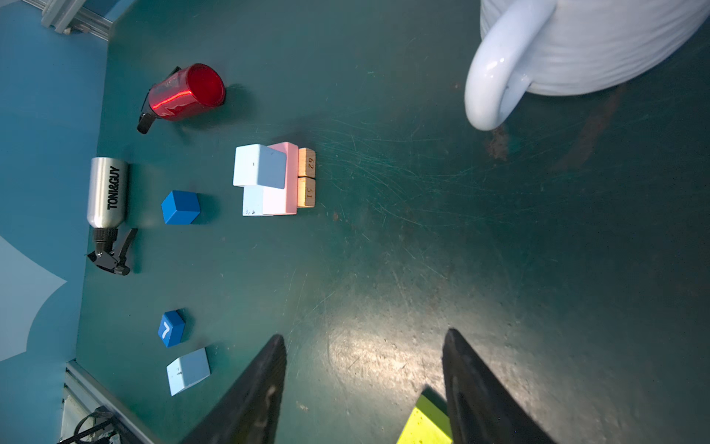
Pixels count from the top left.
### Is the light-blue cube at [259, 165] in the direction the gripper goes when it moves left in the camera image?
yes

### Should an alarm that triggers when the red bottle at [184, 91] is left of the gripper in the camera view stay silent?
no

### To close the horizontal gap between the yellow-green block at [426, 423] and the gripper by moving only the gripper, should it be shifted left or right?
right

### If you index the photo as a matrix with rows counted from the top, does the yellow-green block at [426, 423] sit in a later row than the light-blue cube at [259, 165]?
yes

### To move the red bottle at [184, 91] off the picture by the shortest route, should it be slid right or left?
left

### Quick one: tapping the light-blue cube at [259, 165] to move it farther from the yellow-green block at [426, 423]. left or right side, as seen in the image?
right

